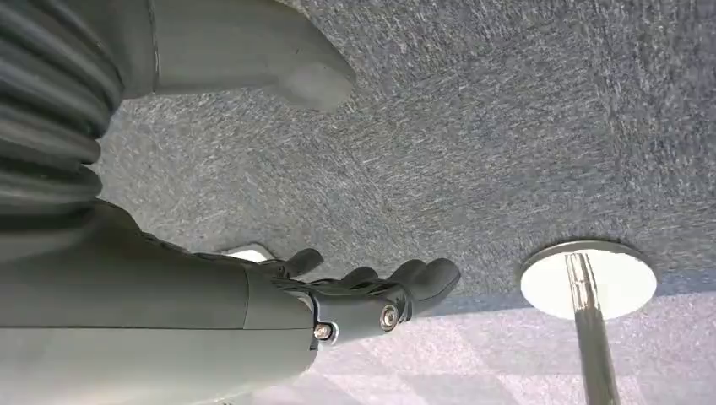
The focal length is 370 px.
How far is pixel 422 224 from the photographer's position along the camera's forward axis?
2.966 ft

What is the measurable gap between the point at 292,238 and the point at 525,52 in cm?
75.7

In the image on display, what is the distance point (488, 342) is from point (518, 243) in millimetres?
489

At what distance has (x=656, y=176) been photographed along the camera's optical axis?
672 mm

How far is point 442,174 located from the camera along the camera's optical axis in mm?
787

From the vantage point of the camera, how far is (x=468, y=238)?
89.6cm

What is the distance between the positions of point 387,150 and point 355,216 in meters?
0.230

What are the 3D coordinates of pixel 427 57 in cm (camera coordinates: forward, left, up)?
(62.6, -11.8, 25.3)

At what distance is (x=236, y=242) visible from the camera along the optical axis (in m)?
1.172

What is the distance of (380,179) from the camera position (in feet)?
2.751

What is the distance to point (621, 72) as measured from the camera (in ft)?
1.870

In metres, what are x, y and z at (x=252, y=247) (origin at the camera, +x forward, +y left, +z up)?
(1.147, 0.333, -0.134)

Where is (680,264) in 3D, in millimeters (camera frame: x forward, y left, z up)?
(793, -704, -130)

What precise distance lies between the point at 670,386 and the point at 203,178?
1513 millimetres

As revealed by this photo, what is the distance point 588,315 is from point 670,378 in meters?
0.566

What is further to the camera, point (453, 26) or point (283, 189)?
point (283, 189)

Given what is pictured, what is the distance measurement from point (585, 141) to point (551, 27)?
224mm

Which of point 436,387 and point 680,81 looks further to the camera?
point 436,387

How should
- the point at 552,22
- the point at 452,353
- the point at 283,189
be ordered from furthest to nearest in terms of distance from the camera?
the point at 452,353 → the point at 283,189 → the point at 552,22

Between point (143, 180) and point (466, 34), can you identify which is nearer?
point (466, 34)

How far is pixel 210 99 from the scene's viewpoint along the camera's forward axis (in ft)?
2.626

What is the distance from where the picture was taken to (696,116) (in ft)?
1.933

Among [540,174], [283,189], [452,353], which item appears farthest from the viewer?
[452,353]
